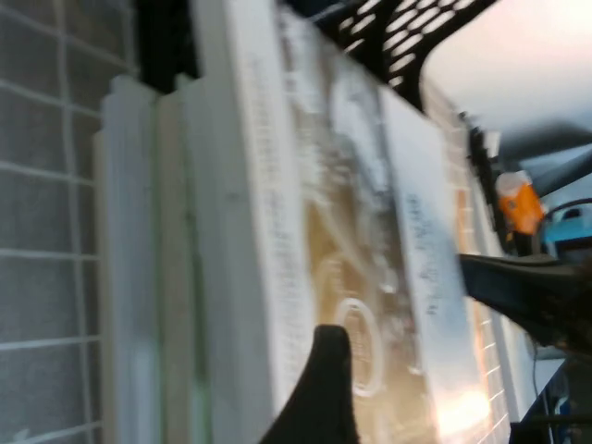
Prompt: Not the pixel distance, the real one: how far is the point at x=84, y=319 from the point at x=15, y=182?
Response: ~6.9cm.

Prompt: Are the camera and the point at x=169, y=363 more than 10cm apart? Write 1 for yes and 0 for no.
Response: 1

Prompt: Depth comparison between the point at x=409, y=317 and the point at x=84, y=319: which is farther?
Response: The point at x=409, y=317.

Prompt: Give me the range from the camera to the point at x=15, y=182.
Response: ~25.2cm.

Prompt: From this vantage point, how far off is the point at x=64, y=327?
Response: ~25.2cm.

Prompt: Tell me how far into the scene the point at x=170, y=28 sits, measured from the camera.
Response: ~33.4cm.

